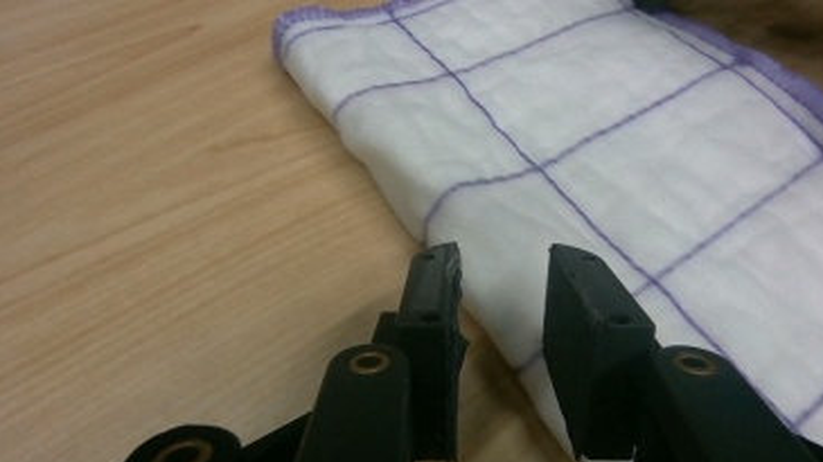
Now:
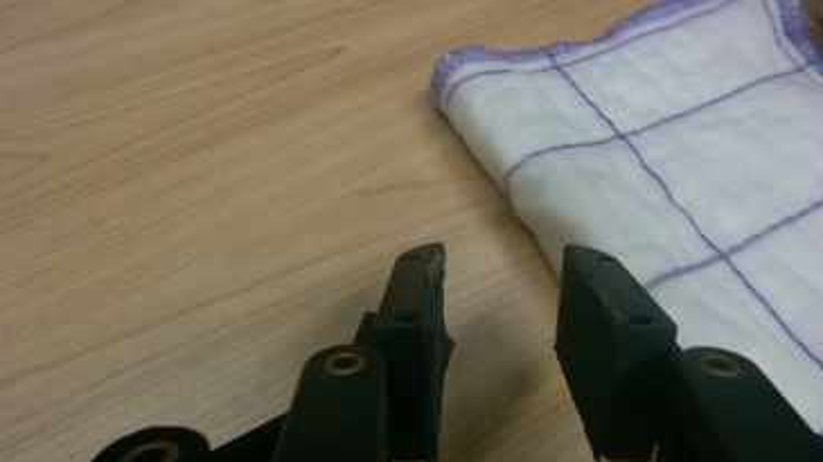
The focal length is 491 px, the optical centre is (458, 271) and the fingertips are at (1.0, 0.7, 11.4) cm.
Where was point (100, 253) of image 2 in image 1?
out of view
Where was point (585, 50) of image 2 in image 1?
[424, 4]
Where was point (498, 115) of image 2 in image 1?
[325, 63]
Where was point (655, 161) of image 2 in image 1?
[481, 93]
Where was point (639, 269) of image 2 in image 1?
[438, 178]
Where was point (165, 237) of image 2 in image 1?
[21, 203]
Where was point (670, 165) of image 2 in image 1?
[496, 96]
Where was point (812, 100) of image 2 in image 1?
[633, 32]
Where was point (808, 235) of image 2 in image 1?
[619, 144]
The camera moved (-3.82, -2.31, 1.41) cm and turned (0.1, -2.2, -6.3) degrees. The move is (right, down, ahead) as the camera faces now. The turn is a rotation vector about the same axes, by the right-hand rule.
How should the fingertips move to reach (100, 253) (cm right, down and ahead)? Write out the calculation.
Match in image 1: out of view, so can't triangulate
Depth by eye ≈ 12.2 cm
Right of the camera = (x - centre x) × depth / focal length = (100 - 458) × 12.2 / 491 = -8.9 cm
Down from the camera = (y - centre y) × depth / focal length = (253 - 271) × 12.2 / 491 = -0.4 cm
Offset = (right, down, depth) - fingertips = (-8.9, -0.4, 12.2) - (1.0, 0.7, 11.4) = (-9.9, -1.1, 0.8) cm
Between the fingers? no
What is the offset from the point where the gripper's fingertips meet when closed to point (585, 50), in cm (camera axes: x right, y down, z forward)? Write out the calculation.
Match in image 1: (424, 4)
Lens distortion: small
Without the rotation = (424, 4) rotated by (-0.1, 2.2, 6.3) degrees = (472, 4)
Disparity in x = 472 - 585 = -113 px
Pixels from centre = 472 - 458 = 14 px
Depth = (focal length × move right - pixels from centre × move ahead) / disparity = (491 × (-3.82) - 14 × 1.41) / (-113) = (-1875.62 - 19.74) / (-113) = -1895.36 / (-113) = 16.8 cm
Right of the camera = (x - centre x) × depth / focal length = (585 - 458) × 16.8 / 491 = 4.3 cm
Down from the camera = (y - centre y) × depth / focal length = (50 - 271) × 16.8 / 491 = -7.6 cm
Offset = (right, down, depth) - fingertips = (4.3, -7.6, 16.8) - (1.0, 0.7, 11.4) = (3.3, -8.3, 5.4) cm
Between the fingers? no
